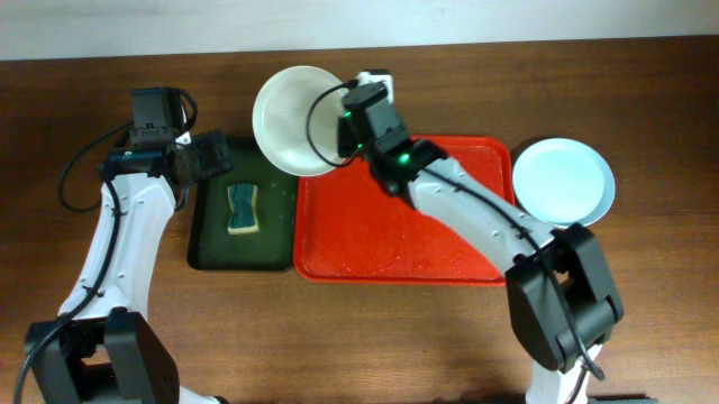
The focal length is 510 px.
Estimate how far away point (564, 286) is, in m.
0.518
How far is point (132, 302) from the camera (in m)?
0.447
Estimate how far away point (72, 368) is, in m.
0.462
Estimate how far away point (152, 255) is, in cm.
52.2
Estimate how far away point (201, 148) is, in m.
0.754
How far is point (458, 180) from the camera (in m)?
0.580
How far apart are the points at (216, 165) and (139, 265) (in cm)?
29.4
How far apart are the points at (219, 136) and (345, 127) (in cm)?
19.3
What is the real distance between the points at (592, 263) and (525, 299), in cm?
7.7
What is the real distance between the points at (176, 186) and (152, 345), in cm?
21.0
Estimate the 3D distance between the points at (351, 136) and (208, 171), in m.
0.218
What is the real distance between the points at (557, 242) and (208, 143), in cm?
50.5
